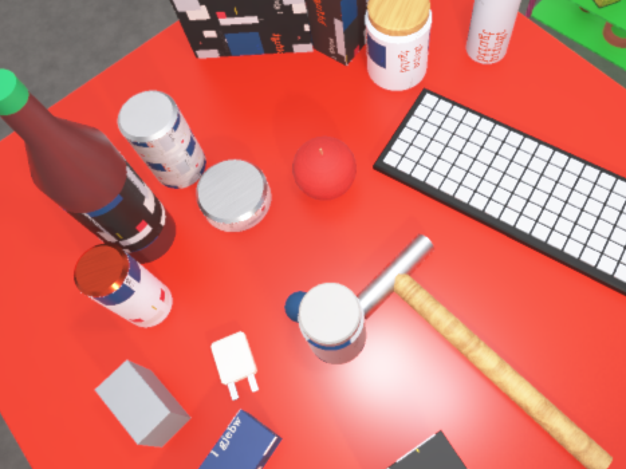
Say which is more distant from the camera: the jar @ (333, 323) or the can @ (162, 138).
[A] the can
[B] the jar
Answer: A
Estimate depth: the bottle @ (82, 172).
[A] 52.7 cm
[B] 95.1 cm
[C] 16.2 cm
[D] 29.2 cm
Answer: A
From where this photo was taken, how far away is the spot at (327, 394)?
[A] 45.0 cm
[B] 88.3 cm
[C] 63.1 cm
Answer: C
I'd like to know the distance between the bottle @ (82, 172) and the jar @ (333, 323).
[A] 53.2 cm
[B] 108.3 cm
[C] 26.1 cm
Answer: C
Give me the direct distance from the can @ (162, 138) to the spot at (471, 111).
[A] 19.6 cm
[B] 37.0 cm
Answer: B
